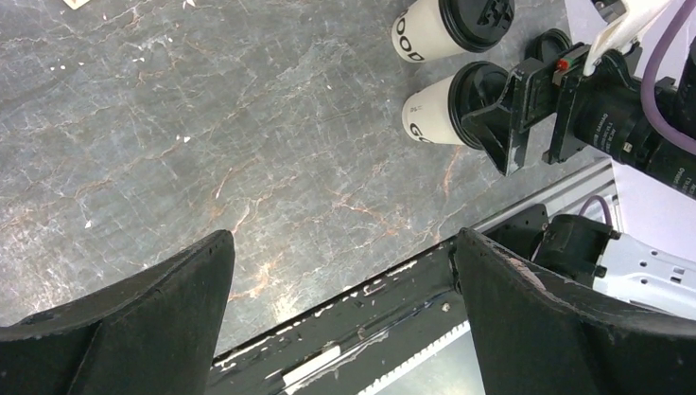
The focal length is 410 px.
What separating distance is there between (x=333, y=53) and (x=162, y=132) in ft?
0.659

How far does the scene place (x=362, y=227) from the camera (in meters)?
0.478

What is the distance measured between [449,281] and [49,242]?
441 millimetres

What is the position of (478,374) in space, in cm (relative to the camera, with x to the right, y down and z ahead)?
(18.2, 24.7, 57.3)

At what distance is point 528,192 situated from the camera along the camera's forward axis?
619mm

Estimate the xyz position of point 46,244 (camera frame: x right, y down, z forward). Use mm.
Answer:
(-247, 39, 333)

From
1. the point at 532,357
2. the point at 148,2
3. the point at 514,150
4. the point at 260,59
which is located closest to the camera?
the point at 532,357

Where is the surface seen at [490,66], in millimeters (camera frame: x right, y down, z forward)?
(145, -133, 410)

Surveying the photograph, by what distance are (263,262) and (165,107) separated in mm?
177

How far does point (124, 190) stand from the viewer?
358mm

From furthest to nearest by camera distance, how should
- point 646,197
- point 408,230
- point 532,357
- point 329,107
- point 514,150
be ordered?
point 646,197 → point 408,230 → point 329,107 → point 514,150 → point 532,357

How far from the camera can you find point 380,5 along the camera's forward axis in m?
0.481

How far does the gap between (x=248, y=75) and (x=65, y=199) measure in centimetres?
19.6

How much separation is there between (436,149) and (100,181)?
37.6 cm

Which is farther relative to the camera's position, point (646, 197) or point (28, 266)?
point (646, 197)

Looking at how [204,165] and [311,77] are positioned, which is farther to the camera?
[311,77]

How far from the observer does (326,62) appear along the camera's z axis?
449mm

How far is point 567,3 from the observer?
660mm

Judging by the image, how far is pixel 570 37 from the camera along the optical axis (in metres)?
0.662

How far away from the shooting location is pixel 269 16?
417 mm

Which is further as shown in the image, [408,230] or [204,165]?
[408,230]

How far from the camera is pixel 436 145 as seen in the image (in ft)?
1.733

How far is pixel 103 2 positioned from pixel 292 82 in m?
0.180
